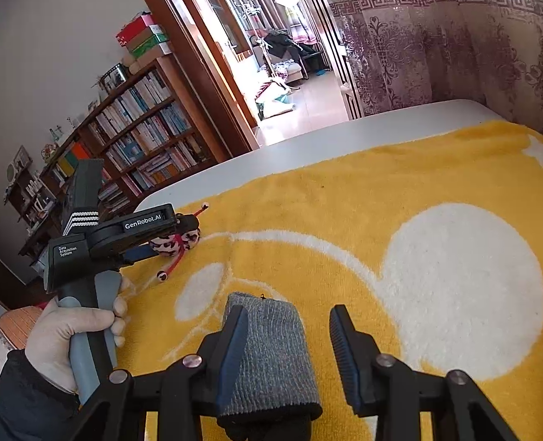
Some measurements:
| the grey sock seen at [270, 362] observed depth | 12 cm |
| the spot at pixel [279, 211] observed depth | 29 cm |
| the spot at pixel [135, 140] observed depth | 153 cm |
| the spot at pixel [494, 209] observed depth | 17 cm |
